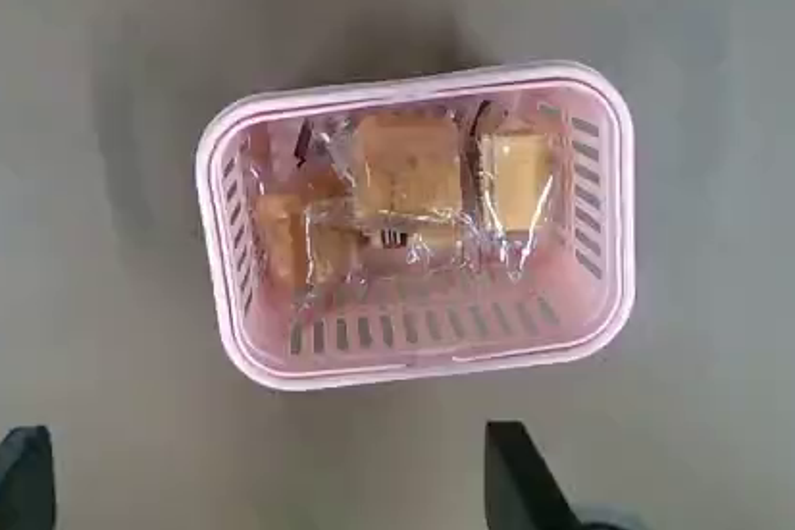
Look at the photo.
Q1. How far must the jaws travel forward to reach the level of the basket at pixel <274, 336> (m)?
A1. 0.372 metres forward.

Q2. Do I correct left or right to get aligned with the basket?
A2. Going by the photo, left.

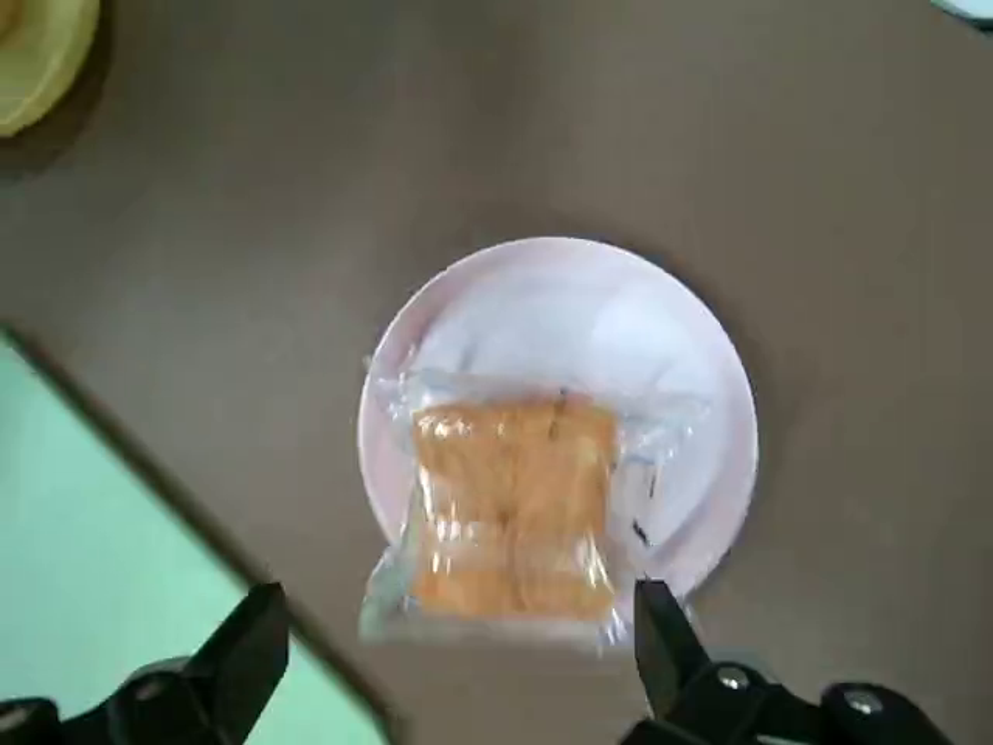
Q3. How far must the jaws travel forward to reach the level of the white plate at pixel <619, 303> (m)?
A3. 0.140 metres forward.

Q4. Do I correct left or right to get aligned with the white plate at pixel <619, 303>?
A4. Going by the photo, right.

